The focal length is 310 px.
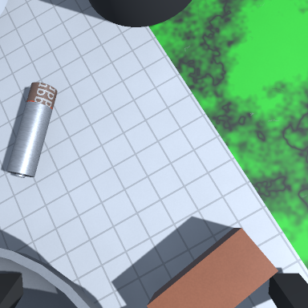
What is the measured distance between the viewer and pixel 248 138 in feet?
0.523

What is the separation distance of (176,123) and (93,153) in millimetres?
48

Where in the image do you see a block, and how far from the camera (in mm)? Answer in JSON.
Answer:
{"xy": [218, 276], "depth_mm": 121}

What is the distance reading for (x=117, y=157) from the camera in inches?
6.44

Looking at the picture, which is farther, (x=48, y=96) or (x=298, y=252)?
(x=48, y=96)

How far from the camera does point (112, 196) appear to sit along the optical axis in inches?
6.26

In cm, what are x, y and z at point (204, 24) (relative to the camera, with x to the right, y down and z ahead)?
(2.9, -7.5, 17.7)

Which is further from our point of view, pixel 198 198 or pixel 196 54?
pixel 196 54

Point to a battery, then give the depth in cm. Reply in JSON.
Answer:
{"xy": [32, 130], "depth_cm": 15.9}

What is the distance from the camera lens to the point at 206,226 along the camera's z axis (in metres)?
0.150

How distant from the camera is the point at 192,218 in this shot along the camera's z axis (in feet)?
0.497

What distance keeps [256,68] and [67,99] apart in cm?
10.7

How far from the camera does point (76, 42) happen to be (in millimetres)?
183

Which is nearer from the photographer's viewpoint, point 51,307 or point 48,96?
point 51,307

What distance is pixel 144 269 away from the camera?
0.149 meters

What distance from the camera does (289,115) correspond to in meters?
0.159

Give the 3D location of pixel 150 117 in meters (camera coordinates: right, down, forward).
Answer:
(-0.002, -0.020, 0.166)

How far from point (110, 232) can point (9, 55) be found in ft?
0.410
